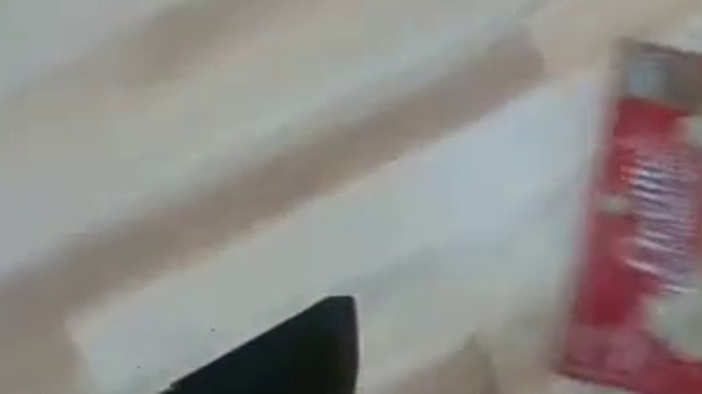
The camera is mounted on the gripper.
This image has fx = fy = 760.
Which one is closer up, the point at [66, 15] or the point at [344, 327]?
A) the point at [344, 327]
B) the point at [66, 15]
A
Can you tell how far the point at [274, 171] is from the camera?
A) 0.680 metres
B) 0.379 metres
B
The point at [334, 201] is how far from the camera?
A) 0.370 metres
B) 0.247 metres
A
please estimate depth for the point at [99, 273]
A) 0.686 metres
B) 0.216 metres
C) 0.385 metres
C
